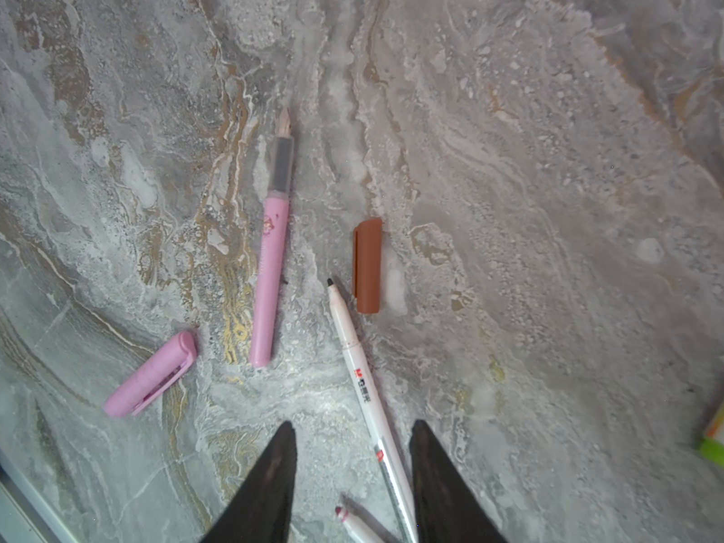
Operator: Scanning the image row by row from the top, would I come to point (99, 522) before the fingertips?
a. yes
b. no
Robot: b. no
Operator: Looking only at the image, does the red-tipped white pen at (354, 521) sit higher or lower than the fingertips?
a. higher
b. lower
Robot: b. lower
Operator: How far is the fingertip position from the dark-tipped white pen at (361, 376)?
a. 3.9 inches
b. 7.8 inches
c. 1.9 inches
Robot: c. 1.9 inches
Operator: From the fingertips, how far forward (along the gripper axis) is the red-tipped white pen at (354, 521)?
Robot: 0.8 inches.
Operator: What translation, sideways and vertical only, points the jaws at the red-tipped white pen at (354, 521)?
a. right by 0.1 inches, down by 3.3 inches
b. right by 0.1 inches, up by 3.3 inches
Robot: a. right by 0.1 inches, down by 3.3 inches
